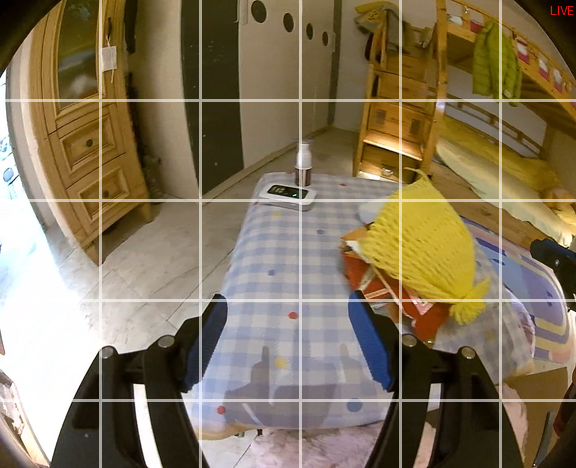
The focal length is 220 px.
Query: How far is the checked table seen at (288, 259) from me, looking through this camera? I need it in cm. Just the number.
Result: 28.8
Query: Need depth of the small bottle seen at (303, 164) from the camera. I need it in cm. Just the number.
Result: 40.1
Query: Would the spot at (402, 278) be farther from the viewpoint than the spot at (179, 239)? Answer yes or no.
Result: no
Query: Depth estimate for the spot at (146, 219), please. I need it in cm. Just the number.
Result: 100.8
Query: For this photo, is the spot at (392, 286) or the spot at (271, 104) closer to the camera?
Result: spot at (392, 286)
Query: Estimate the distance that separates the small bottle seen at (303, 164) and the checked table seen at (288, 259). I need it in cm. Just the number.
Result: 20.7
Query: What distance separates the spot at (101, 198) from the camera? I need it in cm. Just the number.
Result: 69.9
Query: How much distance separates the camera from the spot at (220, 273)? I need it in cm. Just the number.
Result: 81.1
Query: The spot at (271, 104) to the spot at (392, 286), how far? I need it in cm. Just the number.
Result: 146.2
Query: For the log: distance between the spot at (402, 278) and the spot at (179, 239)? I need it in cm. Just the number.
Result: 96.1
